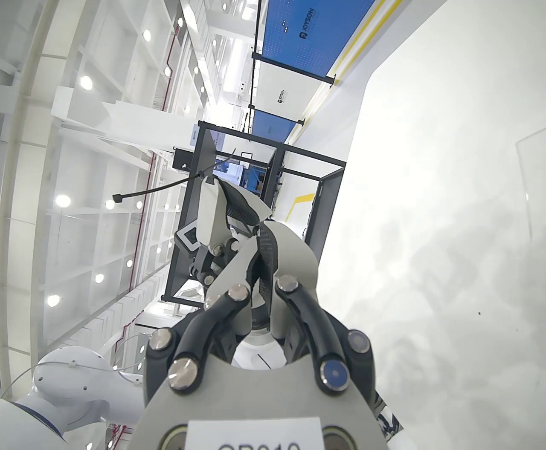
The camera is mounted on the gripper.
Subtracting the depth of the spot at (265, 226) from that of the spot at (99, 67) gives 2.40m.
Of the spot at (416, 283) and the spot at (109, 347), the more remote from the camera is the spot at (109, 347).
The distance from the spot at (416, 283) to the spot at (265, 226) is 0.25m.
